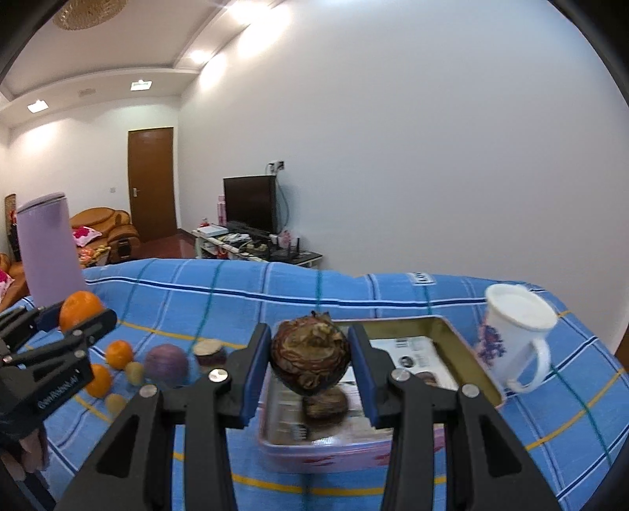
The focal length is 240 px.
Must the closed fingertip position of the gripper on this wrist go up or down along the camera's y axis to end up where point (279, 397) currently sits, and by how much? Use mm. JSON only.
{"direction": "down", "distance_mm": 87}

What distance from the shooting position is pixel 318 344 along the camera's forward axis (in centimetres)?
10.6

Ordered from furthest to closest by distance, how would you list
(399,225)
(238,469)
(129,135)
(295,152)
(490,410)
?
(129,135) > (295,152) > (399,225) > (238,469) > (490,410)

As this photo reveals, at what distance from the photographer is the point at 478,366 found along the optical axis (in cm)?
17.6

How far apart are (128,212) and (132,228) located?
2.941 feet

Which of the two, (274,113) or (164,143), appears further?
(164,143)

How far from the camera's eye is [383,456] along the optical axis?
12.8 cm

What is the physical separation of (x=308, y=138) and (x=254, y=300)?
1515mm

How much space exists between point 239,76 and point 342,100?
1.503 m

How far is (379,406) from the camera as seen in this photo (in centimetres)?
6.7

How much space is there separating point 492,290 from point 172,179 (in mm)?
4844

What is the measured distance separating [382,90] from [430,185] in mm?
610

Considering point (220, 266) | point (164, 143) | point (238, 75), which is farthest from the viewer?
point (164, 143)

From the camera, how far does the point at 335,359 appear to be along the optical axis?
10.4 centimetres

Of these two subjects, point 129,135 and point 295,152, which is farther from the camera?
point 129,135

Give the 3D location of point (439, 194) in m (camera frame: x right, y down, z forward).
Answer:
(0.641, -0.363, 1.009)

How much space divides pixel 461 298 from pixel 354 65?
4.941ft

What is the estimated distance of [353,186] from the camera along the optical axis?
1362 mm

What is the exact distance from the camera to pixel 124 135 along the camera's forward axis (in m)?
2.818

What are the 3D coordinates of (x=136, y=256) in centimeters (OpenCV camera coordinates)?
(-242.0, -17.7, 279.5)

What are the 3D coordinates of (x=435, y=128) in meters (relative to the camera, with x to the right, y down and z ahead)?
(0.625, -0.687, 0.906)

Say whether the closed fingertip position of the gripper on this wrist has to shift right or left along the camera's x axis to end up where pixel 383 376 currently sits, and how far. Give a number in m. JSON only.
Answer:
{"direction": "right", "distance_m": 0.026}

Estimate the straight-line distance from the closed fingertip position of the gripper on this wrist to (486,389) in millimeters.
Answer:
182

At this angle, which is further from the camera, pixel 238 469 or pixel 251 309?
pixel 251 309

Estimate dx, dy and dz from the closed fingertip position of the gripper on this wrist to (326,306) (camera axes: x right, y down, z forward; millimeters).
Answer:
(24, 12, 184)

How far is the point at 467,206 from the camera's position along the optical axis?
916 mm

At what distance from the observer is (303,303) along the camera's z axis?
1.048 ft
